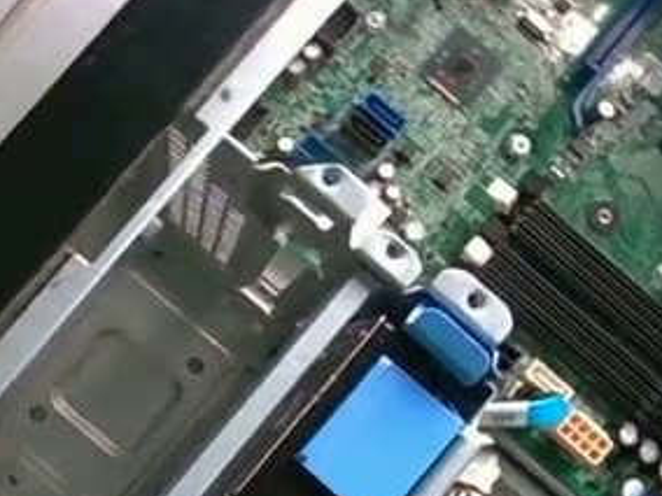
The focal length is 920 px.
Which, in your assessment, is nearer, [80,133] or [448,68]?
[80,133]

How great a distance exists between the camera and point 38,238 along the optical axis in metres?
0.152

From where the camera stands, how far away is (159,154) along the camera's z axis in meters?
0.164

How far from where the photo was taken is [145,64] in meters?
0.159

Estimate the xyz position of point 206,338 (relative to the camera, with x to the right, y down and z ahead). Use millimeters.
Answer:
(-44, 32, 323)

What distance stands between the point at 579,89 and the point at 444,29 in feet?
0.170

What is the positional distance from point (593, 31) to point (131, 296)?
18.9 centimetres

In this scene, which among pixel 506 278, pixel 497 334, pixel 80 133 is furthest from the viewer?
pixel 506 278

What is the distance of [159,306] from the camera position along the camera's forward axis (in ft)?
1.058

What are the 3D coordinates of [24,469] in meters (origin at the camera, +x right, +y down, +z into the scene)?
(-0.106, 0.076, 0.305)

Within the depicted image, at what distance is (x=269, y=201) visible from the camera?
0.658 ft

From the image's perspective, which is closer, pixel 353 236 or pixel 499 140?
pixel 353 236

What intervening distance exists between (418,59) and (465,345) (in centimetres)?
18.4

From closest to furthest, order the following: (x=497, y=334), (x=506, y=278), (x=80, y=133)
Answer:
(x=80, y=133)
(x=497, y=334)
(x=506, y=278)

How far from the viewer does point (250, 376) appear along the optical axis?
0.322 metres

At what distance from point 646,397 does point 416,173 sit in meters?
0.110

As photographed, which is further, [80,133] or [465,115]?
[465,115]

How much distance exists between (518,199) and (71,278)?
191 millimetres

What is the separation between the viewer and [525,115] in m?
0.339

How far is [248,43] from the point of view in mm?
167

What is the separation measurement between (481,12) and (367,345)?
19.7cm

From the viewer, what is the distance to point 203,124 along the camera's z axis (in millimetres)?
166

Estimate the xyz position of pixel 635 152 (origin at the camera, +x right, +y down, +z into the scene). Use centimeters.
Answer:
(10.6, -3.2, 34.5)
